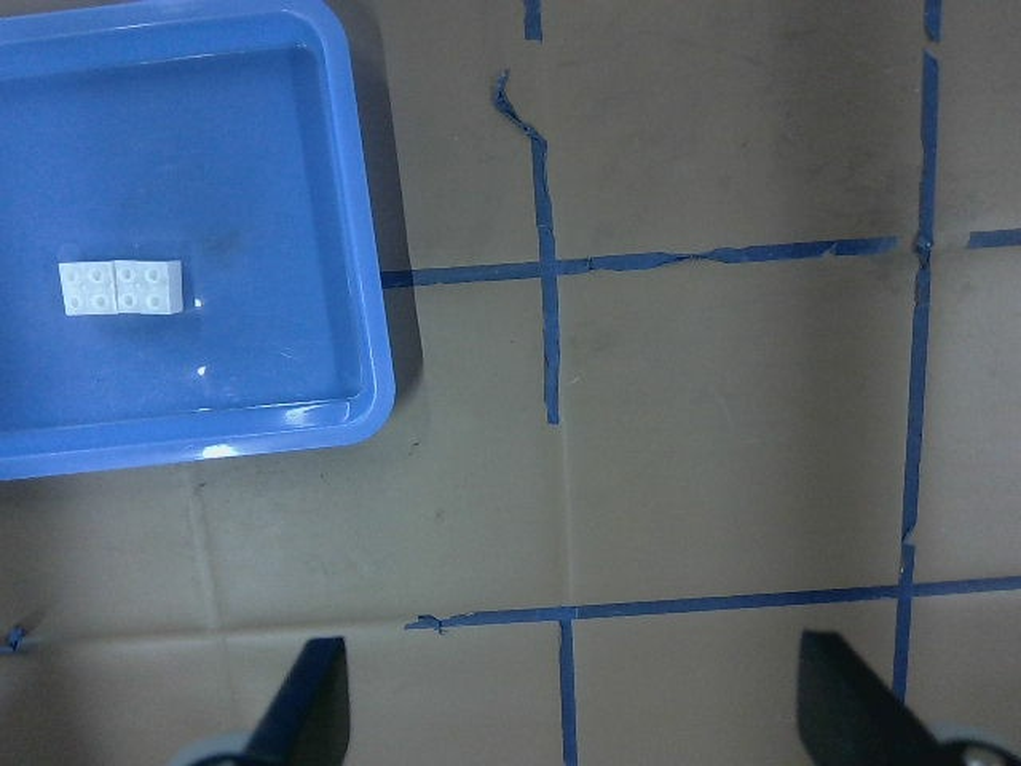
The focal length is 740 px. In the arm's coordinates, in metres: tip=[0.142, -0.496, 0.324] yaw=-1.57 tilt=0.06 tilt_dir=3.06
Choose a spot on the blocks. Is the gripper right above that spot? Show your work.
Blocks: pixel (120, 289)
Spot straight below the gripper: (536, 394)
Gap right in the picture ≈ -0.253 m
Gap up in the picture ≈ 0.072 m
Picture right, in the arm's axes = (cos(yaw), sin(yaw)) = (cos(-1.57), sin(-1.57)) = (0.001, -1.000)
Picture up, in the arm's axes = (-sin(yaw), cos(yaw)) = (1.000, 0.001)
Move = gap right * picture right + gap up * picture up = -0.253 * (0.001, -1.000) + 0.072 * (1.000, 0.001) = (0.072, 0.253) m
Target = tip + move = (0.142, -0.496) + (0.072, 0.253) = (0.214, -0.243) m
Length of the move = sqrt(0.072^2 + 0.253^2) = 0.263 m
Lined up (within 0.02 m)? 0.263 >= 0.02, so no
